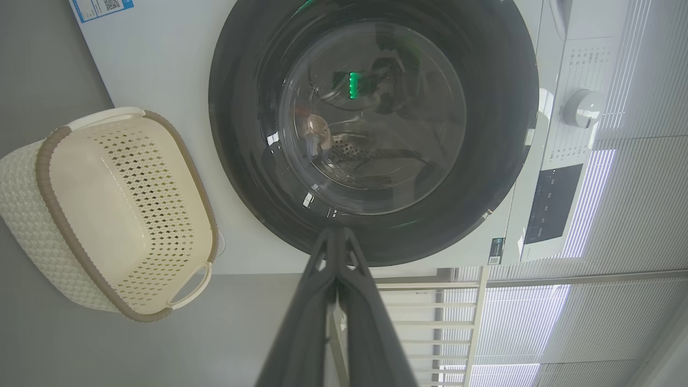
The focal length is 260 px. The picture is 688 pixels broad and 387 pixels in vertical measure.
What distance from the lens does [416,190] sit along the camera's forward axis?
463mm

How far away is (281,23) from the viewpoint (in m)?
0.354

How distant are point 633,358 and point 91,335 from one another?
1.484 meters

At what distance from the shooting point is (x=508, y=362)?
2.899ft

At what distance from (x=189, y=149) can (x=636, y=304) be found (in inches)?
48.31

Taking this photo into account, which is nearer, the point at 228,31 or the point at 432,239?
the point at 228,31

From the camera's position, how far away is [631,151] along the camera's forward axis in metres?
0.538

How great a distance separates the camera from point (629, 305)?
0.725 metres

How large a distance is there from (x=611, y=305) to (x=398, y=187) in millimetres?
802

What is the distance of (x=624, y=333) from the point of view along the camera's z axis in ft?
2.546

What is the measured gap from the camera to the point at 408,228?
477mm

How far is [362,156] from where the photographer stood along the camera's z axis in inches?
17.92

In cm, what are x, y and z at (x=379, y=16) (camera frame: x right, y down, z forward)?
(4.7, -26.7, 36.0)

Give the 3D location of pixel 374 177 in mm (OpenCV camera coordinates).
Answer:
(53, -53, 467)

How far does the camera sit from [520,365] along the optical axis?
887 millimetres

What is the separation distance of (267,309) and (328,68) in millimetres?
940

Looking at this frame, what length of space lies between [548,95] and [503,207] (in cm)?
19.2

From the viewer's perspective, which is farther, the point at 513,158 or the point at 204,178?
the point at 204,178

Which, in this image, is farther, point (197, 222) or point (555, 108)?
point (197, 222)

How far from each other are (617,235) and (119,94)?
1.131m

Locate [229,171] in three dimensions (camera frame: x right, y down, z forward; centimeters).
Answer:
(-19.7, -6.0, 44.3)
